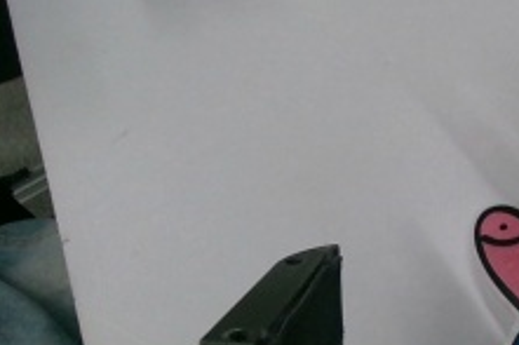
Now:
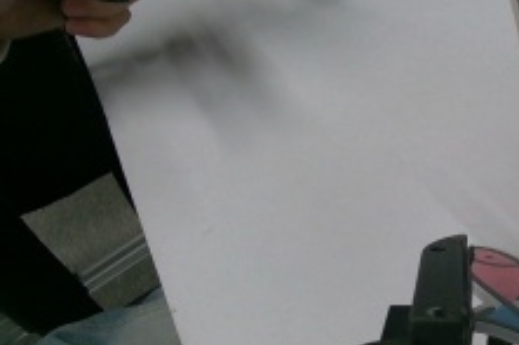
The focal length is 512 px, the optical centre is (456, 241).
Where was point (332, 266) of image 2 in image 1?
[282, 198]
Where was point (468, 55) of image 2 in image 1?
out of view
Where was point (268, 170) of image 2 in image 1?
[208, 58]
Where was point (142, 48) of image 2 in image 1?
out of view
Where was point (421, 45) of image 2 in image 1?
out of view
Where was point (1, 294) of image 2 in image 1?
out of view
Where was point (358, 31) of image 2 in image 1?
out of view
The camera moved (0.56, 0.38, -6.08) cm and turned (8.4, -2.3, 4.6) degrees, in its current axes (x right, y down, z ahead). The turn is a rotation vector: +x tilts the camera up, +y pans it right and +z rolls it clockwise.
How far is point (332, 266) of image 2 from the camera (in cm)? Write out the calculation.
Same point in image 1: (282, 198)
Lens distortion: small
With the camera's turn undone = (282, 198) rotated by (-8.4, 2.3, -4.6) degrees = (305, 286)
Disparity in x = 305 − 332 = -27 px
Pixels from centre = 305 − 456 = -151 px
Depth = (focal length × move right − pixels from centre × move ahead) / disparity = (512 × 0.56 − (-151) × (-6.08)) / (-27) = (286.72 − 918.08) / (-27) = -631.36 / (-27) = 23.4 cm
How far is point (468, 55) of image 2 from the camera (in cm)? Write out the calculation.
Same point in image 1: out of view, so can't triangulate
Depth ≈ 29.5 cm
